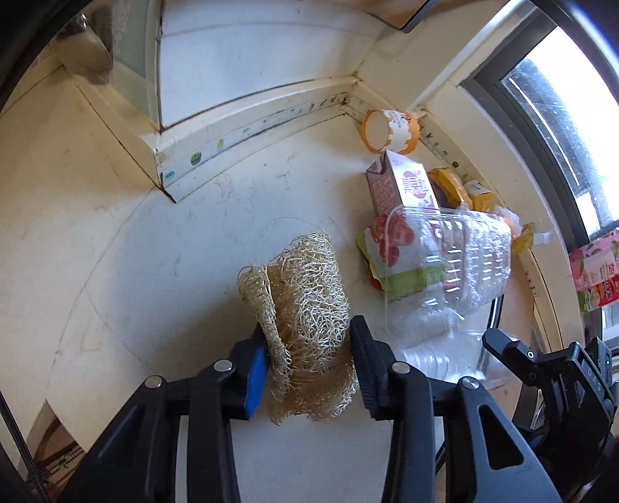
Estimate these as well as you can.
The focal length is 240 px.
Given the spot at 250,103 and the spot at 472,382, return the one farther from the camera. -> spot at 250,103
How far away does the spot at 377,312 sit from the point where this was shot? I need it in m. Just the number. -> 0.178
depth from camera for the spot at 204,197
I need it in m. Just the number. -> 0.159
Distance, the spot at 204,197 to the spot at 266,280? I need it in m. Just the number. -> 0.091
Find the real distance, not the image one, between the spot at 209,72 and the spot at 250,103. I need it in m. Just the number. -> 0.053
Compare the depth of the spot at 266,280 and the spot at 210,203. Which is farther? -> spot at 210,203
